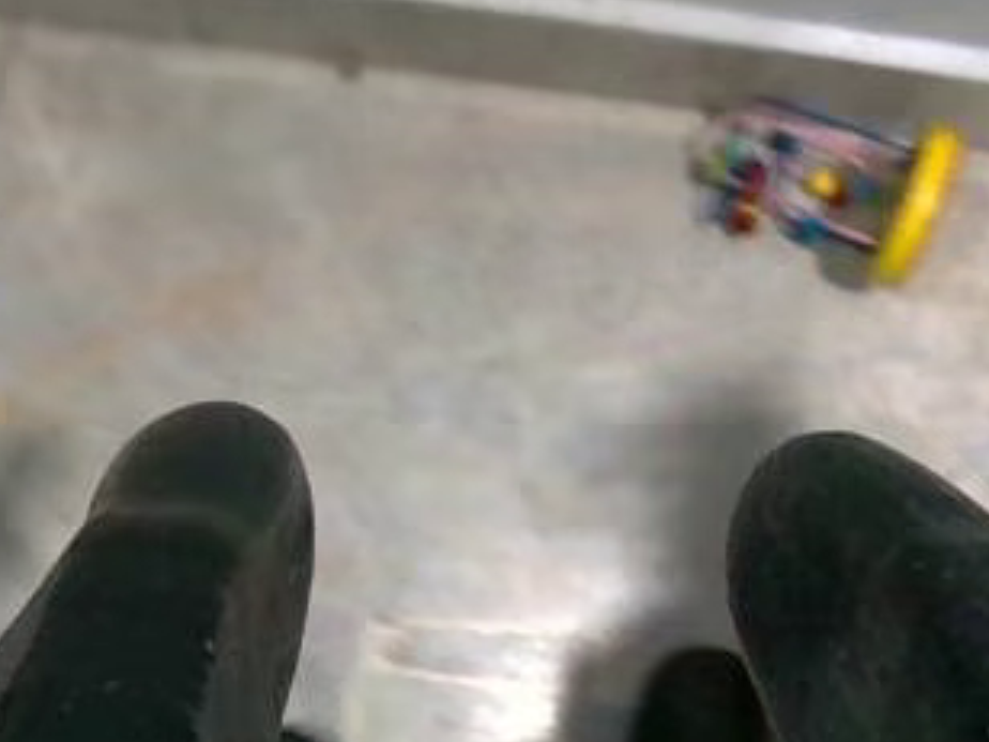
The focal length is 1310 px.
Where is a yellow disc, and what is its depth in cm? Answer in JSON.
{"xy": [942, 146], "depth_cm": 63.0}
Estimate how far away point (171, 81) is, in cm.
69.4
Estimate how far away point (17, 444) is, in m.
0.659
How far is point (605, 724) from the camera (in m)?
0.658
